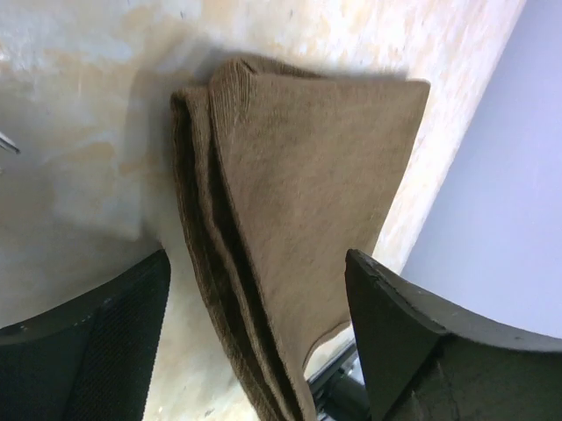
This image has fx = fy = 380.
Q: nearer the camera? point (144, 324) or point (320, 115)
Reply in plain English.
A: For point (144, 324) versus point (320, 115), closer to the camera is point (144, 324).
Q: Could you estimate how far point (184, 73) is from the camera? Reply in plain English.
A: The z-distance from the camera to point (184, 73) is 121 mm.
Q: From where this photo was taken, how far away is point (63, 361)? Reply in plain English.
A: In this image, the depth of point (63, 361) is roughly 66 mm.
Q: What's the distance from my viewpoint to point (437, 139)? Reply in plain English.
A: The image puts point (437, 139) at a depth of 498 mm.
